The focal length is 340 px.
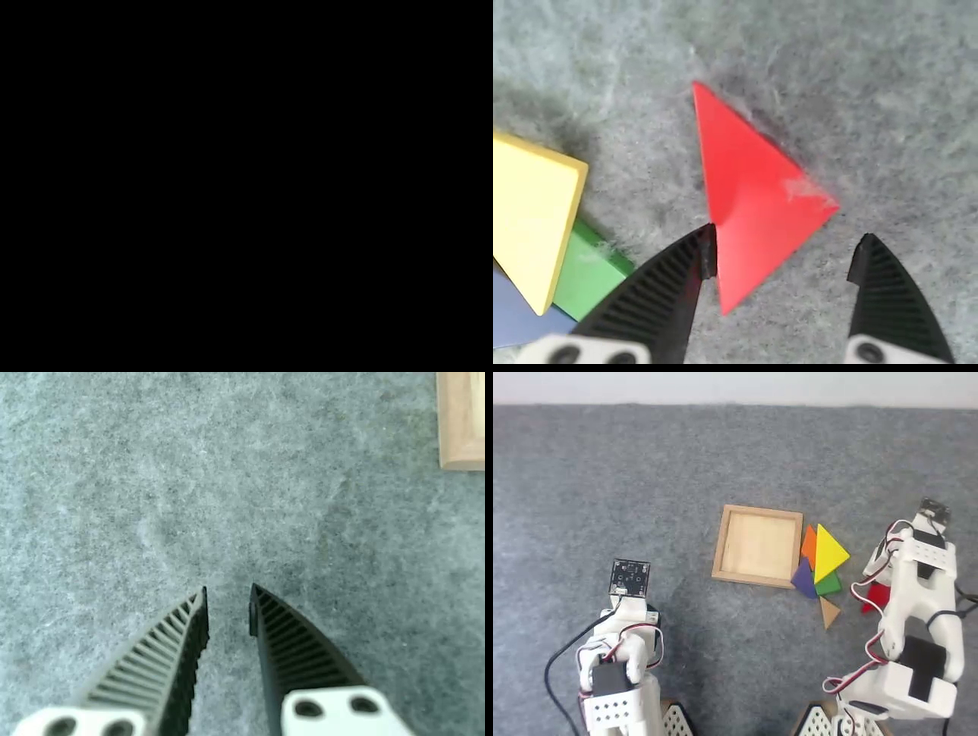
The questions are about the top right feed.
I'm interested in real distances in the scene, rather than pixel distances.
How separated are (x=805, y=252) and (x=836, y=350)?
53 mm

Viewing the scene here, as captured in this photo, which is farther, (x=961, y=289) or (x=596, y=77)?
(x=961, y=289)

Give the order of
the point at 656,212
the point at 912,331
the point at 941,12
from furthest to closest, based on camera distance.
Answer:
the point at 656,212 → the point at 941,12 → the point at 912,331

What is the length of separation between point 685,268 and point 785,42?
8.1 cm

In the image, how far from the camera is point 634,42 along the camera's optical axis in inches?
4.71

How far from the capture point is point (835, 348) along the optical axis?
0.157 m

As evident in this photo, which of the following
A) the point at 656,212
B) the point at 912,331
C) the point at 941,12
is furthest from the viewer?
the point at 656,212

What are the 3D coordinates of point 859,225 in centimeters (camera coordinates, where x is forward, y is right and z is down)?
(13.7, 4.7, 1.7)

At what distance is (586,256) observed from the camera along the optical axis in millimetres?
140

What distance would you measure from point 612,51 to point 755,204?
0.250ft

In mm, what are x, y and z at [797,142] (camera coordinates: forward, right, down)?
(128, 20, -15)

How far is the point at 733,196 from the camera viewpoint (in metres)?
0.132

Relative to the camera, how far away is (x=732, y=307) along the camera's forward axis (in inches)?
5.95

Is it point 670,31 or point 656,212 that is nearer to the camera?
point 670,31

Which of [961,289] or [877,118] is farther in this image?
[961,289]

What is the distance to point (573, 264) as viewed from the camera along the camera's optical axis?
14.2cm

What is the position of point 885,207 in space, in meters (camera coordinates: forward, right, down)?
(0.134, 0.056, 0.010)

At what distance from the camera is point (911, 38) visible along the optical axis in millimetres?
115

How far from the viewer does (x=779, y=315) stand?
0.153 meters

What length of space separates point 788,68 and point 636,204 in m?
0.080

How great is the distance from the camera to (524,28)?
0.120 m

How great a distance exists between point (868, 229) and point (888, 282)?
0.140 feet

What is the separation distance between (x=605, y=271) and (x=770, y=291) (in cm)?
7.0
